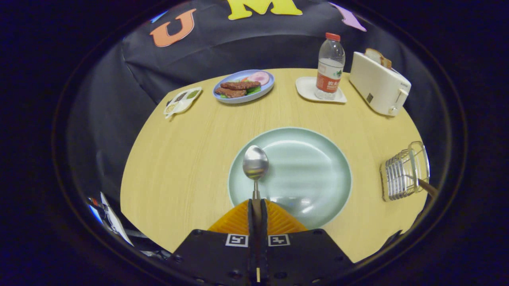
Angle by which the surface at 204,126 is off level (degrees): 0
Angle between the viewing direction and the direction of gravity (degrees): 33
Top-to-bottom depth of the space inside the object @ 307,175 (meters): 0.021
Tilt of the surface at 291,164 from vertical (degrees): 88
